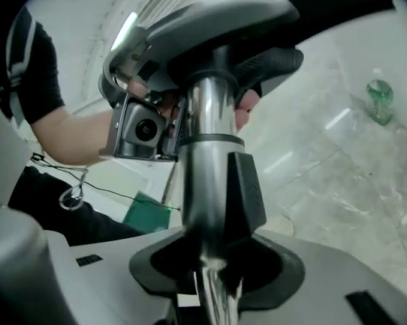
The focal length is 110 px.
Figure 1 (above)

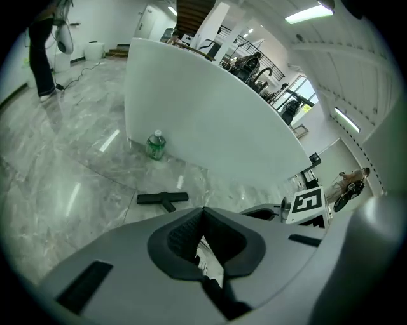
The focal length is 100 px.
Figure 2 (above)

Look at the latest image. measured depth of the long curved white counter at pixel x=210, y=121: 43.0 cm
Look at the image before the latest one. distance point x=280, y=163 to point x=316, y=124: 27.1 cm
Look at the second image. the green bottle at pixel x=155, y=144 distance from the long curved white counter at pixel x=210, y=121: 30.3 cm
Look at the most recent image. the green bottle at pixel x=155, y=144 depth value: 47.1 cm
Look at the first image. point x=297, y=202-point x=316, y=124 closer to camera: point x=297, y=202
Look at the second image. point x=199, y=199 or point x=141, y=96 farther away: point x=199, y=199
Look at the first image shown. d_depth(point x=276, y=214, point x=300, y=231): 11.3 cm
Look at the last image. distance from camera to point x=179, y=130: 48.7 cm
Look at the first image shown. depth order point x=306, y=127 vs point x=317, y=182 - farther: point x=306, y=127
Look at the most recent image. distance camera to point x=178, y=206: 49.6 cm
